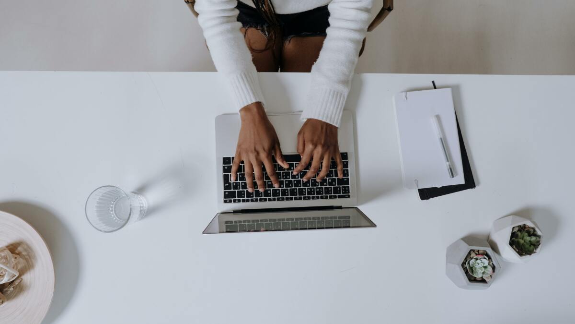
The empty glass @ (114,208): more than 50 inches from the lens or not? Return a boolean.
false
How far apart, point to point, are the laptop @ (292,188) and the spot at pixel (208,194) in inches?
7.1 inches
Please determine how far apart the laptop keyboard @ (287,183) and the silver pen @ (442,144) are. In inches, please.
13.6 inches
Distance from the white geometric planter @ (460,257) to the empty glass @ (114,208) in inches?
28.8 inches
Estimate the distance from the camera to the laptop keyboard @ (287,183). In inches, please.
30.6 inches
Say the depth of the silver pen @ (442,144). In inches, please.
31.3 inches
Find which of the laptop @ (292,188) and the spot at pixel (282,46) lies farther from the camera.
the spot at pixel (282,46)
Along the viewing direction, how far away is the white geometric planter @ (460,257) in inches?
29.8 inches
